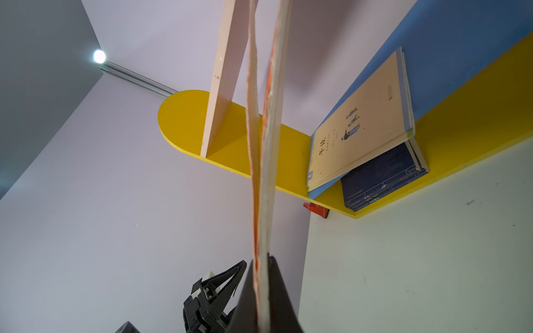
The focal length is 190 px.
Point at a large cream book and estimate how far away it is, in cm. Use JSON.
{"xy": [371, 124], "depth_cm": 30.8}
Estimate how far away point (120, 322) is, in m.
0.52
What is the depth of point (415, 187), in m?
0.34
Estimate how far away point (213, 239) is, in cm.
64.8
